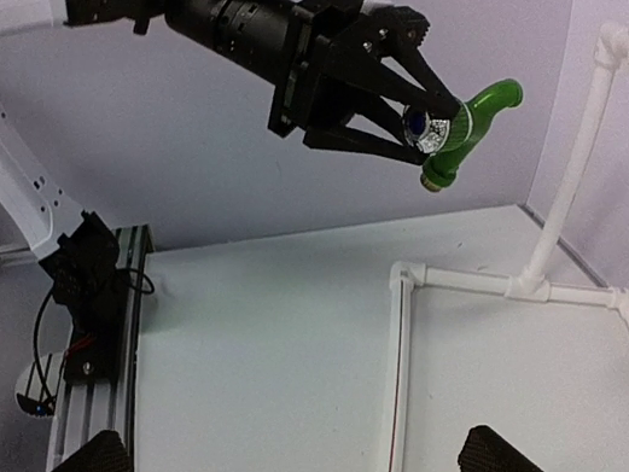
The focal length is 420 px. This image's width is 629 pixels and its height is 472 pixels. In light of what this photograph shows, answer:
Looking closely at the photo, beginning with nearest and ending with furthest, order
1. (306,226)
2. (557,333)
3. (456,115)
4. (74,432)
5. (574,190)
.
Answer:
(456,115) < (74,432) < (574,190) < (557,333) < (306,226)

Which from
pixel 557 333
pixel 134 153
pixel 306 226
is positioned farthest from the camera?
pixel 306 226

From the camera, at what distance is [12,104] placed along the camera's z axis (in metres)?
0.470

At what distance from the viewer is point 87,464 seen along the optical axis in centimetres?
7.4

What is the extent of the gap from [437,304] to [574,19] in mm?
572

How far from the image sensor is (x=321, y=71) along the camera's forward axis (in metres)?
0.217

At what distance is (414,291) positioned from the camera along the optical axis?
1.882 ft

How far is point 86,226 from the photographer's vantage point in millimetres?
412

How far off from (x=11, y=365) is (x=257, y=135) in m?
0.478

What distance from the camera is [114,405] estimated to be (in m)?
0.399

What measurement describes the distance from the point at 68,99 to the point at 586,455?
79.7 cm

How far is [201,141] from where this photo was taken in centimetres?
58.4

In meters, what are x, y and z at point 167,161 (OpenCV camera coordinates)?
(-0.219, -0.113, 0.587)

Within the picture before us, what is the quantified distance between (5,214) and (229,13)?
0.575 meters

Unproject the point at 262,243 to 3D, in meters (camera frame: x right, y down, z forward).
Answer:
(-0.082, 0.011, 0.658)

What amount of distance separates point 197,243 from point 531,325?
53.9cm

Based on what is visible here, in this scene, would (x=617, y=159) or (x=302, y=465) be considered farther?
(x=617, y=159)

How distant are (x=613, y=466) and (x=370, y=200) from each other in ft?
1.812

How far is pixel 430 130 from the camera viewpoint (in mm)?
231

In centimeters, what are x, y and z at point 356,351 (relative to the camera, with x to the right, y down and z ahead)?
(5.1, 13.9, 48.6)

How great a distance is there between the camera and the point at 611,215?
59.4 cm

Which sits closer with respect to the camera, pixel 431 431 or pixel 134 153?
pixel 431 431

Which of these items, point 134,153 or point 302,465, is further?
point 134,153
